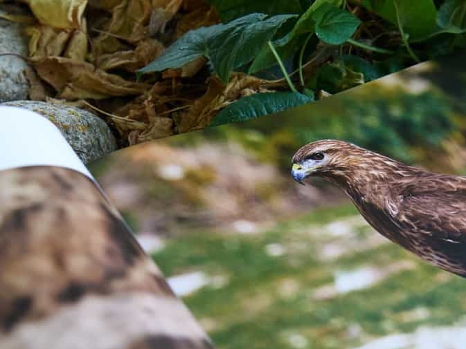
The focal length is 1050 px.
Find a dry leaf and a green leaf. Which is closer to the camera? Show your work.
Dry leaf: at (83, 79), depth ~ 60.1 cm
Green leaf: at (221, 44), depth ~ 53.2 cm
Compare the depths: 53.2 < 60.1
Closer to the camera: green leaf
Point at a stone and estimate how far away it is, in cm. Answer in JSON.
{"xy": [75, 128], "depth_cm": 54.6}
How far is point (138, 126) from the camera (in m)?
0.58
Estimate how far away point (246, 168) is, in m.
0.50
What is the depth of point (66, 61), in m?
0.60
